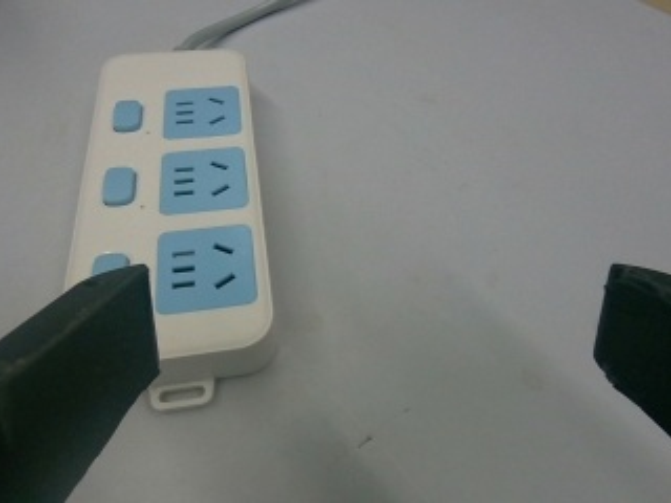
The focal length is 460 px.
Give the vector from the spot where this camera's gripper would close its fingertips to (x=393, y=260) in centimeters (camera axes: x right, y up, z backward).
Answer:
(1.7, 0.2, -9.2)

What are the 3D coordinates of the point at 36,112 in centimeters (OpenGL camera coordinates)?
(-16.0, 7.5, -24.2)

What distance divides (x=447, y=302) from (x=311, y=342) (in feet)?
0.199

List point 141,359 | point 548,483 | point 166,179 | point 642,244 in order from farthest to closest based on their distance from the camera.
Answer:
point 642,244 > point 166,179 > point 548,483 > point 141,359

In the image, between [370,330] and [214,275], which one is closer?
[214,275]

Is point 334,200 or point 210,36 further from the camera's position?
point 210,36

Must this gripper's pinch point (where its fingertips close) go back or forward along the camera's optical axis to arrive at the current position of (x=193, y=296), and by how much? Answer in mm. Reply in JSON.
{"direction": "forward", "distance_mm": 43}

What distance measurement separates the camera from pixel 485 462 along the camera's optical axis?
6.30 inches

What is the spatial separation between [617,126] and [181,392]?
0.273 metres

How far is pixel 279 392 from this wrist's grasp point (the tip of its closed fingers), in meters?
0.079

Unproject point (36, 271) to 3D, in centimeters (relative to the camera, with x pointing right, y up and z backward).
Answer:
(-12.5, -0.8, -19.0)

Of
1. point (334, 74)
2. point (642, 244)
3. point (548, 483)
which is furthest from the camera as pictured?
point (334, 74)

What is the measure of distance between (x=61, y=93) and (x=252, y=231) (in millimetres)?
165

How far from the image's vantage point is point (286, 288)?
0.193 m

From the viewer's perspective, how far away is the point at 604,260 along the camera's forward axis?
21.1 cm

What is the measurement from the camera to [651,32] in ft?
1.065

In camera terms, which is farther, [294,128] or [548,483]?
[294,128]

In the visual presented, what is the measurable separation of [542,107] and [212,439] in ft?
0.822

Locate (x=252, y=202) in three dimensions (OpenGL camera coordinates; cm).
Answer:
(-3.3, 1.9, -18.0)

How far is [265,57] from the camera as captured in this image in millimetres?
280

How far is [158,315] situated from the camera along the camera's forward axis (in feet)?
0.496

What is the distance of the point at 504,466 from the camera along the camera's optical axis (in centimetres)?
16.0

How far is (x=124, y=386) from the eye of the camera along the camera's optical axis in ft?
0.257

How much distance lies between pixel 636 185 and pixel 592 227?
45mm

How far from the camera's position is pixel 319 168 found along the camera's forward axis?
0.232m

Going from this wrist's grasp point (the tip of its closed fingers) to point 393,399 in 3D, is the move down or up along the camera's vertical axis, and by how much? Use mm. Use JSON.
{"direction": "down", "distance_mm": 49}

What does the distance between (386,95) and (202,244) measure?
0.509 feet
